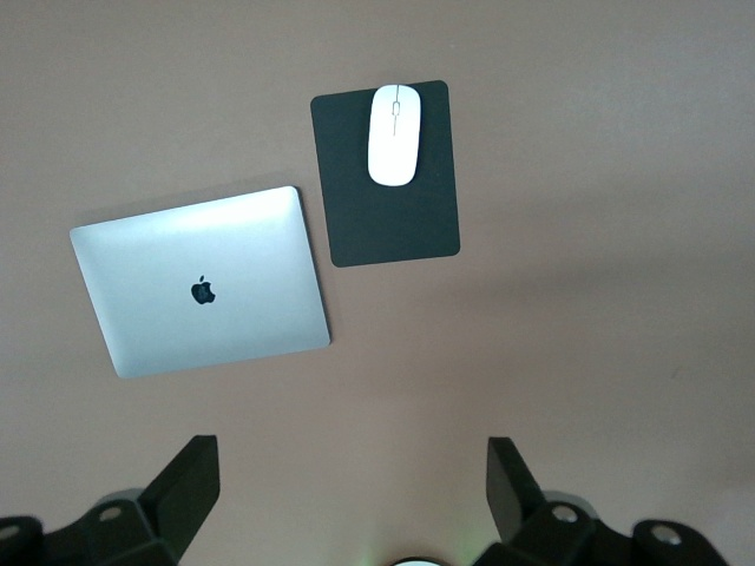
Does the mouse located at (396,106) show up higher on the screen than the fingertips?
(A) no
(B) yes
B
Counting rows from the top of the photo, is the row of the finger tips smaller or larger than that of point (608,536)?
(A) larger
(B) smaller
B
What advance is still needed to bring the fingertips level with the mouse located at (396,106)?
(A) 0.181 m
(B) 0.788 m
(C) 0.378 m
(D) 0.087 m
C
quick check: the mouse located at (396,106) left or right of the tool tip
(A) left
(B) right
B
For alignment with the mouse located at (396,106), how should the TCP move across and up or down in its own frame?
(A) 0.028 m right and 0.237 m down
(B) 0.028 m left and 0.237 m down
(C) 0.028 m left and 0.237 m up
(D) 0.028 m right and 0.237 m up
D
